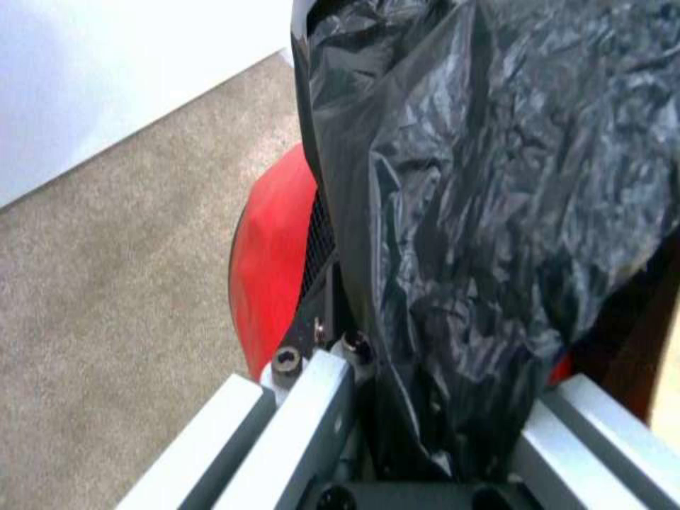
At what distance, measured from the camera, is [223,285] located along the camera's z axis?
54.7cm

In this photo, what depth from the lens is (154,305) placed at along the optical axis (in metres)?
0.473

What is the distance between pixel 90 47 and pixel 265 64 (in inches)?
21.04

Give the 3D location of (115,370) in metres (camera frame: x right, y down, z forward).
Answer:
(-0.270, 0.108, 0.417)

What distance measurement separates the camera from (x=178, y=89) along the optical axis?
601 millimetres

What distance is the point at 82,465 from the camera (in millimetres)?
364

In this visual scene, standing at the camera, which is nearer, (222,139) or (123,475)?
(123,475)

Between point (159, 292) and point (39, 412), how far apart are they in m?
0.162

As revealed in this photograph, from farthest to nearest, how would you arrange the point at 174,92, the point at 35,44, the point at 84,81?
the point at 174,92, the point at 84,81, the point at 35,44

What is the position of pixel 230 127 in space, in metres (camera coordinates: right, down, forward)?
(-0.222, -0.191, 0.710)

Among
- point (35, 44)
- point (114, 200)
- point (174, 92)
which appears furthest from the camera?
point (174, 92)

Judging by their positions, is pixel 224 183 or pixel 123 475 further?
pixel 224 183

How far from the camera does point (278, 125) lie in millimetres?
805

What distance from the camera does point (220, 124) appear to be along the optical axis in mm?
698

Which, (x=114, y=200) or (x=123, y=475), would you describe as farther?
(x=114, y=200)

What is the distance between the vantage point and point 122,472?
379 millimetres

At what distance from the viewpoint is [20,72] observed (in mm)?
335

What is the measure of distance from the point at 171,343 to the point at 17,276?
0.583 feet

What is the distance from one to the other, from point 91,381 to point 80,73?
0.267 metres

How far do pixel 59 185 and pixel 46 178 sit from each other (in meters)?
0.034

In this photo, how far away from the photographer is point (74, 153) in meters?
0.457

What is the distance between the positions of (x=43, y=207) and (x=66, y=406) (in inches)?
8.07

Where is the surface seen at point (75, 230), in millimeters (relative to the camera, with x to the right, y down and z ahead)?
(-351, -21, 459)
